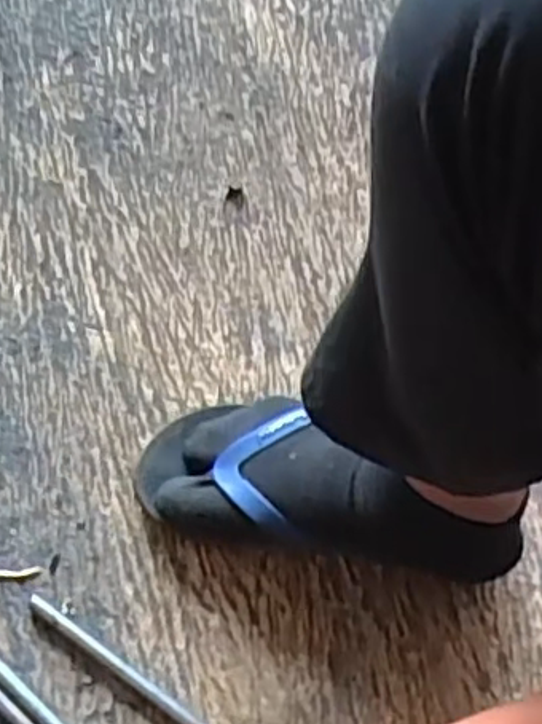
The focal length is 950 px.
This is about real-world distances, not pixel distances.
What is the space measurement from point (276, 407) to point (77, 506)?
0.531 ft

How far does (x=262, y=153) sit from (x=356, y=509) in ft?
1.061

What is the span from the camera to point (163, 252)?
2.429 ft

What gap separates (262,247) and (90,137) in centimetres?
17.2

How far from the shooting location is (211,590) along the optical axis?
656mm

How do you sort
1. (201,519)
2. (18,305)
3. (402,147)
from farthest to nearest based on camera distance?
(18,305) > (201,519) > (402,147)

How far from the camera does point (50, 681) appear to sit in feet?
2.088

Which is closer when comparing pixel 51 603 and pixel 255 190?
pixel 51 603

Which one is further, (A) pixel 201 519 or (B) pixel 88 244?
(B) pixel 88 244

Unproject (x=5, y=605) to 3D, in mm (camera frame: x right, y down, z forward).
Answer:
(-187, 171, 653)

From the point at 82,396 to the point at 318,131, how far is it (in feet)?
0.933

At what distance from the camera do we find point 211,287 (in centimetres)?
73.2

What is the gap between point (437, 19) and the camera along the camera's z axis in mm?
266

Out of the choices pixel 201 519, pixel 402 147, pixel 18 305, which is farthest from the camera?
pixel 18 305

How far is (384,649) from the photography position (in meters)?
0.643

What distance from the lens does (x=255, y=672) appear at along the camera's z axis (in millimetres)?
638

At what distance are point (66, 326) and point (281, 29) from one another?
0.309 m

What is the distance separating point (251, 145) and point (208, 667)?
1.333 feet

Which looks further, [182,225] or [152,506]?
[182,225]

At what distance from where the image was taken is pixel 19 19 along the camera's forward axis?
817 millimetres

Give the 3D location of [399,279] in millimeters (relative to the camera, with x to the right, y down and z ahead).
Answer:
(46, -29, 344)

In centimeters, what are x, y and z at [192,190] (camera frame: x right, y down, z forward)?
(-6.3, -13.5, 75.7)

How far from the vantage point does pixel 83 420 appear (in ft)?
2.292
